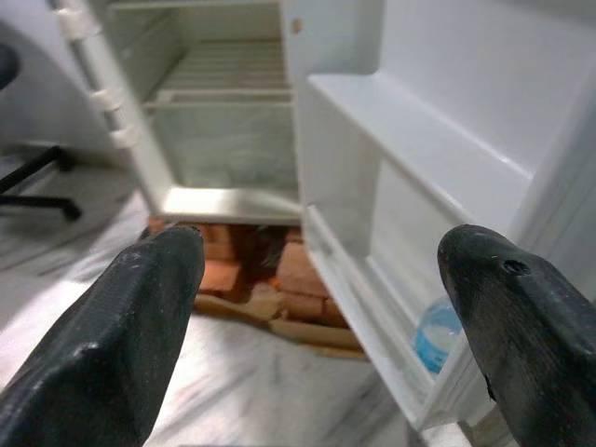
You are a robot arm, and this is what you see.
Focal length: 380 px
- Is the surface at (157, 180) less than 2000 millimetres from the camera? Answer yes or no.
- Yes.
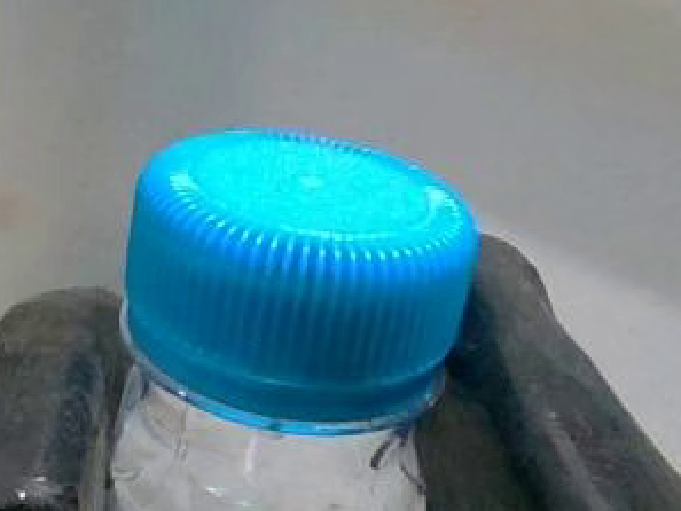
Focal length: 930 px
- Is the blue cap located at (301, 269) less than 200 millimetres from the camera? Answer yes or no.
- Yes.
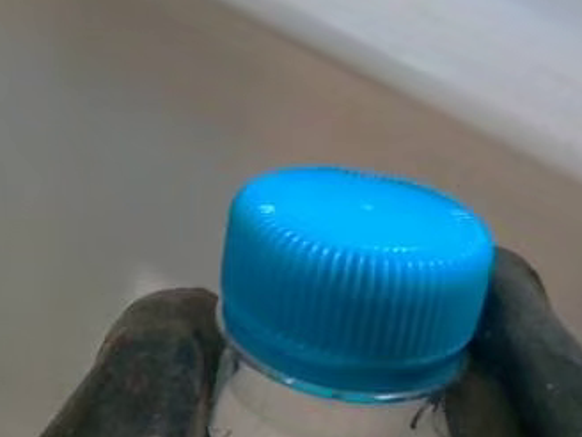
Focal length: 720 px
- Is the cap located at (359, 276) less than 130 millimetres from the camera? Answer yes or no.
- Yes.
